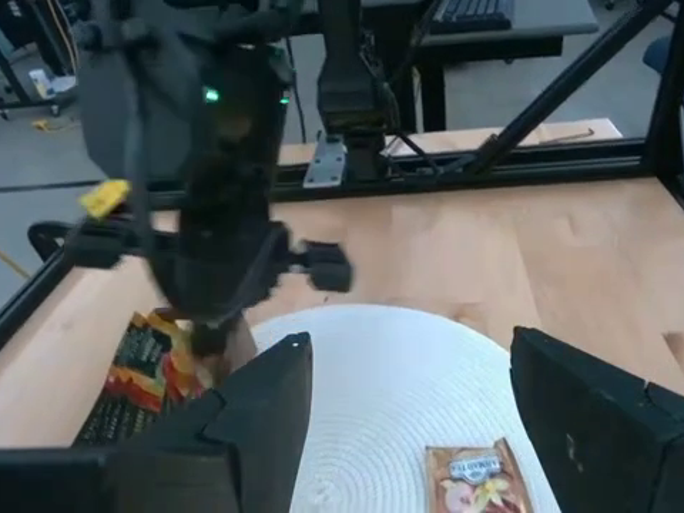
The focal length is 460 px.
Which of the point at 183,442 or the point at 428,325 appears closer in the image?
the point at 183,442

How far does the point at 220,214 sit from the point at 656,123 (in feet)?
1.662

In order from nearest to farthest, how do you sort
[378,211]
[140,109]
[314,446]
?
[140,109] → [314,446] → [378,211]

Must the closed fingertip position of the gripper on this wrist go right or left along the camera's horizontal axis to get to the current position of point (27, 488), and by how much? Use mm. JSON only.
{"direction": "left", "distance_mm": 40}

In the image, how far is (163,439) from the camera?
0.060m

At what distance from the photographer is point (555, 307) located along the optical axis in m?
0.406

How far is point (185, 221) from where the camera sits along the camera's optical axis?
24.7 centimetres

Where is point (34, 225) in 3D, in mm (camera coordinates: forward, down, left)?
(608, -39, 394)

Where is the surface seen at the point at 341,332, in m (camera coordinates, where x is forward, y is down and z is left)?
(0.423, 0.070, 0.000)

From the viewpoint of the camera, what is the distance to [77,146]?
346.5cm

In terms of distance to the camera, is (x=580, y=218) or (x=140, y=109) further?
(x=580, y=218)

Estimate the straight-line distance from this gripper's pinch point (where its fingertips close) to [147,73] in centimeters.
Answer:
16.6

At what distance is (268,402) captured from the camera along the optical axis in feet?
0.239

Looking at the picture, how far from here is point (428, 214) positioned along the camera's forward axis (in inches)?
21.75

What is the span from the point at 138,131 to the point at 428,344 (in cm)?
28.2

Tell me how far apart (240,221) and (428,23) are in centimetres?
83.5

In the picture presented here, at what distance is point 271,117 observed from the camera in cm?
27.0

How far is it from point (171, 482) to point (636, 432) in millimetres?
59

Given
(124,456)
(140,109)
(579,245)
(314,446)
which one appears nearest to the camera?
(124,456)

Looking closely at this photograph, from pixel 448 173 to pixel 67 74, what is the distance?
4556 millimetres

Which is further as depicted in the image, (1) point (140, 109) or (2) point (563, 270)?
(2) point (563, 270)

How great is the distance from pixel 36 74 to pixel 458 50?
4354 mm

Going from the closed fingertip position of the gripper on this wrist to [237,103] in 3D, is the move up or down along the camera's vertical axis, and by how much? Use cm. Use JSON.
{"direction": "up", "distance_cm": 9.8}

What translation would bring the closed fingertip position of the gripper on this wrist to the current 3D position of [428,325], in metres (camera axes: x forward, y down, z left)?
(0.304, 0.042, -0.063)

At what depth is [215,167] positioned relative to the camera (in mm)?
236

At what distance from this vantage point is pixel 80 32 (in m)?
0.200

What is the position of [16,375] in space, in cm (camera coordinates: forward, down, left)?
(45.1, 11.4, 31.0)
